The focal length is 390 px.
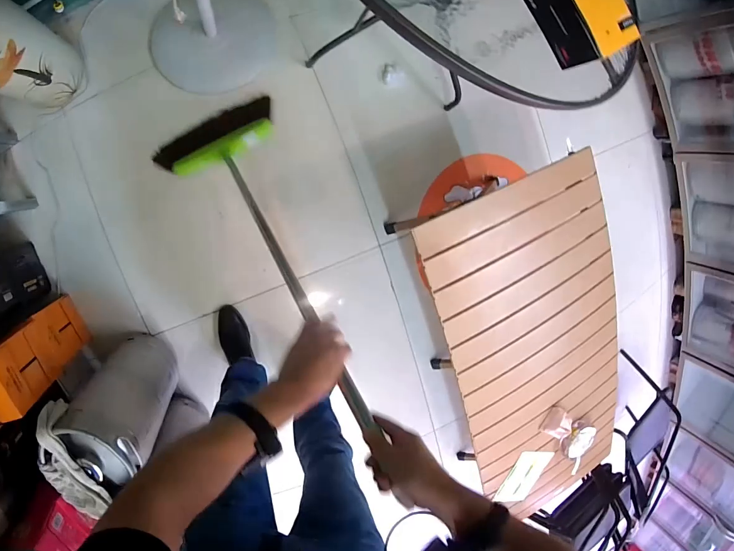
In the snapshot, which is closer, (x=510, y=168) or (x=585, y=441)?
(x=585, y=441)

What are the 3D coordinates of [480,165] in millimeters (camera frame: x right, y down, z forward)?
(390, -360, 1224)

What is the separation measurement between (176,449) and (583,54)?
735 mm

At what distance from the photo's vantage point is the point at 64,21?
71.7cm

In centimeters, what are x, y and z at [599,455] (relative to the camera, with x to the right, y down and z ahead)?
(90.8, 67.3, 115.5)

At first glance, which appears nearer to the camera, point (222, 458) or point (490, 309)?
point (222, 458)

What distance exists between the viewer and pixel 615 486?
1172mm

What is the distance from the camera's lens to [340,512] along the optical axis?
0.605 m

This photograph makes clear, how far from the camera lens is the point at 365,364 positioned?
49.57 inches

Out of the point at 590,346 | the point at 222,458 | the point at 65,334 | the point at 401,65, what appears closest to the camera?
the point at 222,458

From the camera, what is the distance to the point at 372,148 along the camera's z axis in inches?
43.86

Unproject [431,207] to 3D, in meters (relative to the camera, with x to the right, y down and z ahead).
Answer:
(0.207, -0.211, 1.192)

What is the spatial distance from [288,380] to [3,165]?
113.1 centimetres

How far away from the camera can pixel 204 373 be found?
1067mm

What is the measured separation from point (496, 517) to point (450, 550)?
0.067 m

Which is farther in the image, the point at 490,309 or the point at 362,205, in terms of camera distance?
the point at 362,205

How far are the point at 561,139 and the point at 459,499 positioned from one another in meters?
1.401

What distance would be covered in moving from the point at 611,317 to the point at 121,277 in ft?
4.789

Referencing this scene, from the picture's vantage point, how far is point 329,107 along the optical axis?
1064 millimetres

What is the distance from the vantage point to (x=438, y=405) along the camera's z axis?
135.2 centimetres

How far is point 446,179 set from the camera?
3.953 feet

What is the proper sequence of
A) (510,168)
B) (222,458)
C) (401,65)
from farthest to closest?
1. (510,168)
2. (401,65)
3. (222,458)

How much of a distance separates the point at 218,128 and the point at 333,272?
550 millimetres
